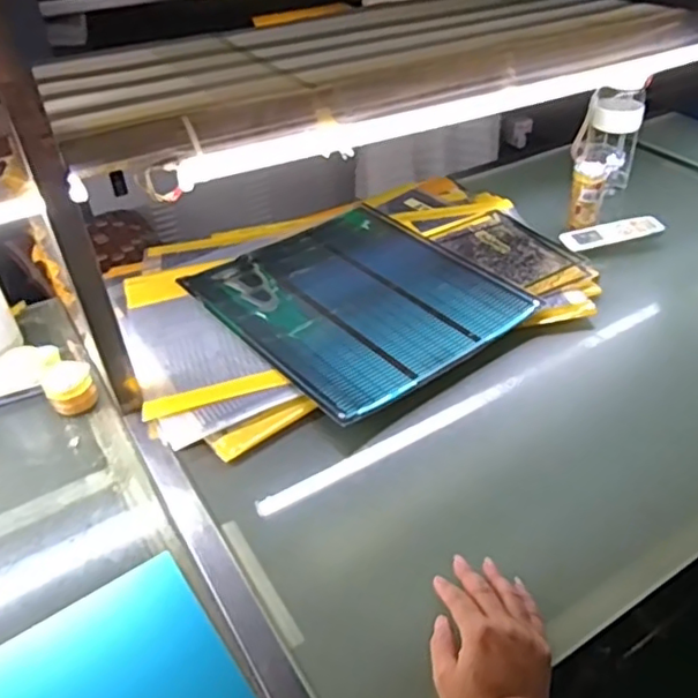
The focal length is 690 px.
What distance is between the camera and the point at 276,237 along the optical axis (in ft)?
3.649

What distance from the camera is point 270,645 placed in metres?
0.591

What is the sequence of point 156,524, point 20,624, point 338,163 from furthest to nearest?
1. point 338,163
2. point 156,524
3. point 20,624

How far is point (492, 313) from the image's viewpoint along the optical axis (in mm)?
900

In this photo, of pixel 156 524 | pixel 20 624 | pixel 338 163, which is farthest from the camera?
pixel 338 163

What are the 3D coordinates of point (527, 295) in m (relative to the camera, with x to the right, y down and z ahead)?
(0.247, -0.073, 0.931)

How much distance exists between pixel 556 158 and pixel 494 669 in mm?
996

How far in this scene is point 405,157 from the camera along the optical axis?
1.907 metres

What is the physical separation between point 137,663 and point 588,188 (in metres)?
0.875

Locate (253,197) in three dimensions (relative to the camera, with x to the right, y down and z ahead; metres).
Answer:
(-0.266, -0.432, 2.017)

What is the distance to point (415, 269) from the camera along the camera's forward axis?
102.1 cm

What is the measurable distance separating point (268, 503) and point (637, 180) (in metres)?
1.061

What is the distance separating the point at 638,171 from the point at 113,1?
153.4 centimetres

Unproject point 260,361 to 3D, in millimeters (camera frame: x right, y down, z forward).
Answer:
(-106, 16, 868)

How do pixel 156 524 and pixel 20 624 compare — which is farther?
pixel 156 524

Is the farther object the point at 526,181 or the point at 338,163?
the point at 338,163

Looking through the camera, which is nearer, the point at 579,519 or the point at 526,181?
the point at 579,519

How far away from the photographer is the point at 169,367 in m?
0.861

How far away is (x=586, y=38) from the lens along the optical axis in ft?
2.968

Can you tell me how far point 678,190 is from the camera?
143.6 cm

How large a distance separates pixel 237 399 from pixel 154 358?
131 mm

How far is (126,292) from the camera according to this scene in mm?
1004

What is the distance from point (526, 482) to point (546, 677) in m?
0.259
